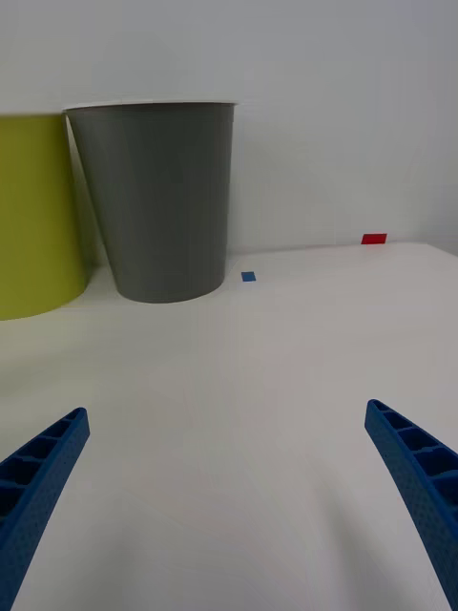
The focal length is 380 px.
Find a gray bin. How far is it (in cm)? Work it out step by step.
Pixel: (159, 196)
Edge pixels: (149, 103), (153, 301)
Apparent span = √((153 - 149)² + (301 - 103)²) = 198 px
True span ≈ 22.8 cm
Depth = focal length × true span / apparent span = 380 × 22.8 / 198 = 43.8 cm
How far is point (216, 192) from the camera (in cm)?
45.3
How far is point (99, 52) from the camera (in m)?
0.498
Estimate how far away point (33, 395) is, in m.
0.325
